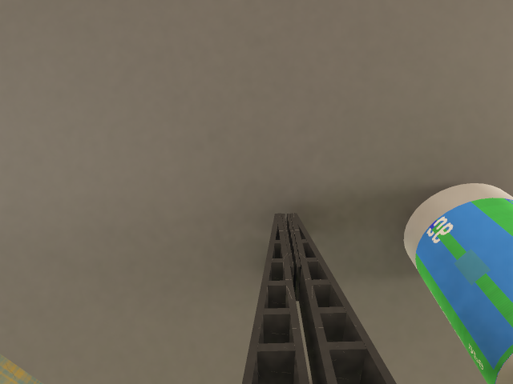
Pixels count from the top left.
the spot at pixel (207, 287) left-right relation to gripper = Left.
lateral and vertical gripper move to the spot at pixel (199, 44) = 1.4 in left; 3.2 in up.
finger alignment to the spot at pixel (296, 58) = 0.1 in right; 3.0 in up.
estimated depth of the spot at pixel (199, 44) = 4.9 in.
